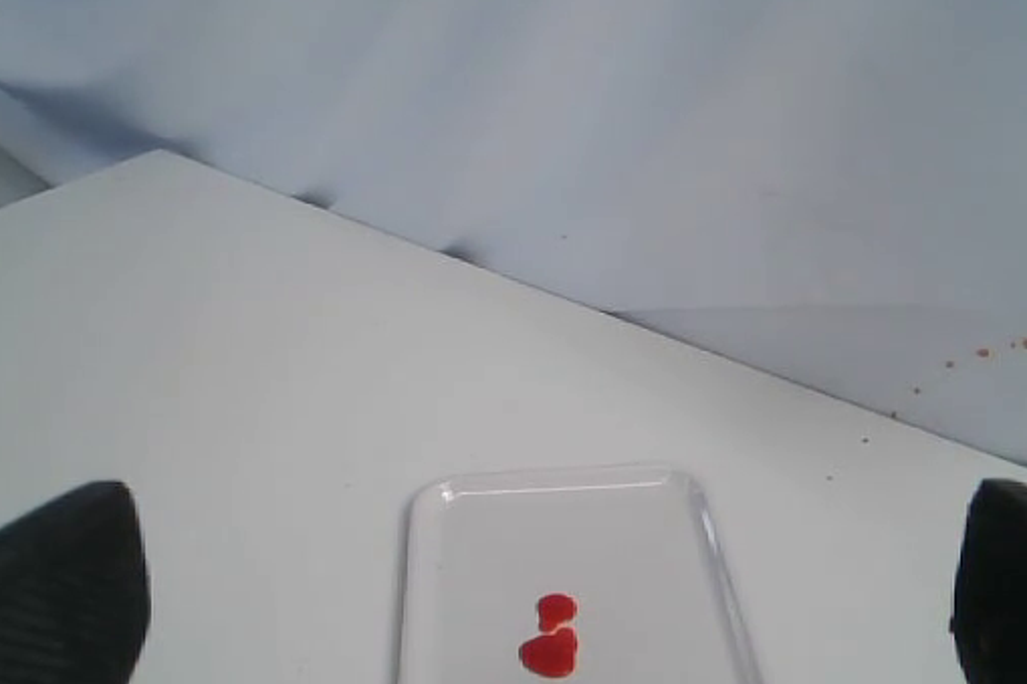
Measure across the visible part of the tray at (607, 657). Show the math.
True size ≈ 19.5 cm
Edges: (400, 657), (753, 657)
Apparent size = 753 − 400 = 353 px
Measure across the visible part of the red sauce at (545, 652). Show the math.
True size ≈ 3.1 cm
Edges: (519, 652), (576, 652)
Apparent size = 576 − 519 = 57 px
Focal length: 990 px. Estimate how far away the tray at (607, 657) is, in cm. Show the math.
Distance = focal length × true size / apparent size = 990 × 19.5 / 353 = 54.7 cm
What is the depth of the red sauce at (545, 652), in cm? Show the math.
Distance = focal length × true size / apparent size = 990 × 3.1 / 57 = 53.8 cm
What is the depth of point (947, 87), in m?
0.586
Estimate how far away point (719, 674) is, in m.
0.543
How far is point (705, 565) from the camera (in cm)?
60.8
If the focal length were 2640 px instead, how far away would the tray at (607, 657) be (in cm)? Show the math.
Distance = focal length × true size / apparent size = 2640 × 19.5 / 353 = 145.8 cm
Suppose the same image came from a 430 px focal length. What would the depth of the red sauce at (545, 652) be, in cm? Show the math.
Distance = focal length × true size / apparent size = 430 × 3.1 / 57 = 23.4 cm
